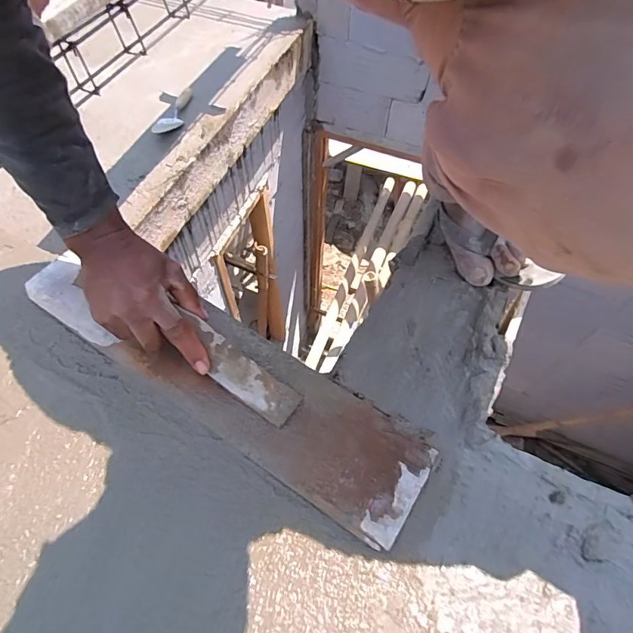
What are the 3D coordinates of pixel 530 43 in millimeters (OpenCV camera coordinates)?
(89, -115, 186)

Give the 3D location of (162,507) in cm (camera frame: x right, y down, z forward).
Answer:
(-13.6, 16.8, 37.8)

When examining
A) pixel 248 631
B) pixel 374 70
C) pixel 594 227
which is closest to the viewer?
pixel 594 227

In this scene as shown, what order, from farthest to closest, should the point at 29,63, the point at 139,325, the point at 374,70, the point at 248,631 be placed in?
1. the point at 374,70
2. the point at 139,325
3. the point at 248,631
4. the point at 29,63

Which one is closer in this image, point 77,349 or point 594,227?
point 594,227

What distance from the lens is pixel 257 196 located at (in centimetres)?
204.6

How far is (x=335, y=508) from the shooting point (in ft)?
1.248

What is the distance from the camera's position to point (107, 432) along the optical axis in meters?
0.410

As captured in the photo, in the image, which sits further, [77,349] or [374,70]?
[374,70]

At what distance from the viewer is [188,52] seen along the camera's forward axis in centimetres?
175.0

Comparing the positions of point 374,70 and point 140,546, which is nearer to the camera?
point 140,546

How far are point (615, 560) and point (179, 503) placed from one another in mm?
356

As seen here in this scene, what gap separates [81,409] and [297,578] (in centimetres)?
25.8

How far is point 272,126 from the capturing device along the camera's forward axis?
195.7cm

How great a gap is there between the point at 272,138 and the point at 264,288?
36.76 inches

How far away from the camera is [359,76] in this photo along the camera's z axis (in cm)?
206.3

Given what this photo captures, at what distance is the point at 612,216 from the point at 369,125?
221.9cm

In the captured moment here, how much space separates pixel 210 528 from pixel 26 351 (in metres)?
0.281

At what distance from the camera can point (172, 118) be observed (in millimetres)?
1475

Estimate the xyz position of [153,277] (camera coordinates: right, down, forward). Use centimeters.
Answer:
(-15.3, -3.7, 39.2)

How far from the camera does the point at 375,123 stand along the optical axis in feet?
7.086

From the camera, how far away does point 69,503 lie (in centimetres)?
37.5

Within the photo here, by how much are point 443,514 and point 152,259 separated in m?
0.342
